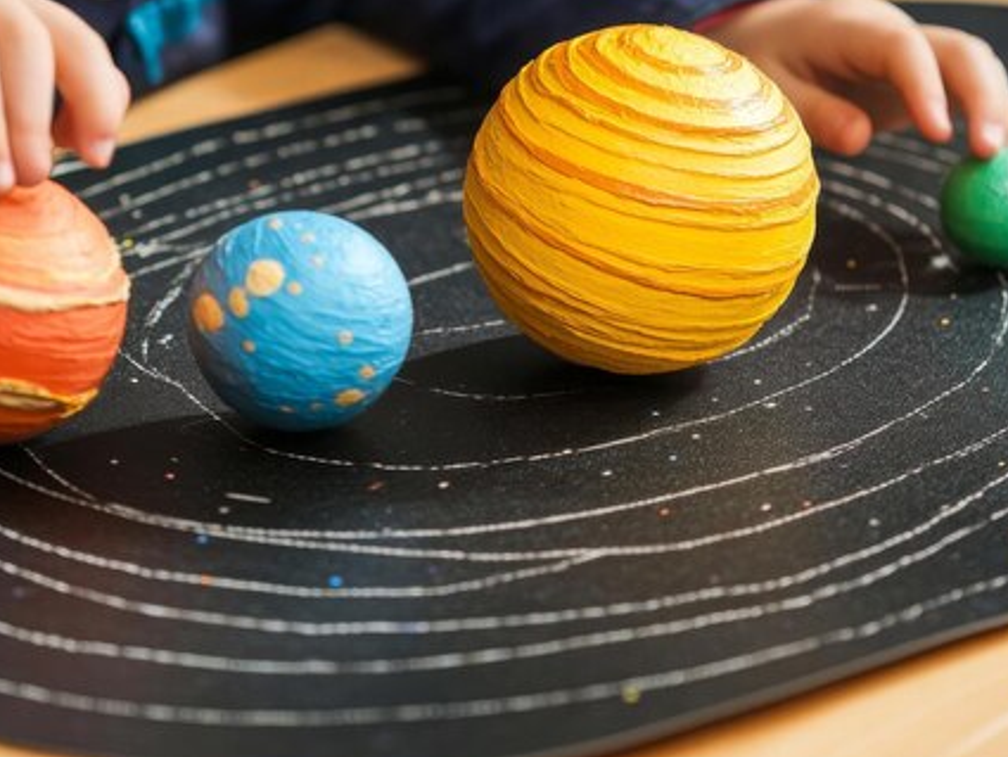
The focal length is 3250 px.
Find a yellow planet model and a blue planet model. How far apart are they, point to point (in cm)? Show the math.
Yellow planet model: at (641, 198), depth ≈ 103.2 cm
Blue planet model: at (300, 319), depth ≈ 101.7 cm
Gap across the image ≈ 11.4 cm
Depth gap = 103.2 − 101.7 = 1.5 cm
Total distance = √(gap across the image² + depth gap²) = √(11.4² + 1.5²) = 11.5 cm
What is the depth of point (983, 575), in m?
0.982
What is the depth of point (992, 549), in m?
0.995
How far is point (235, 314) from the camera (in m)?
1.022
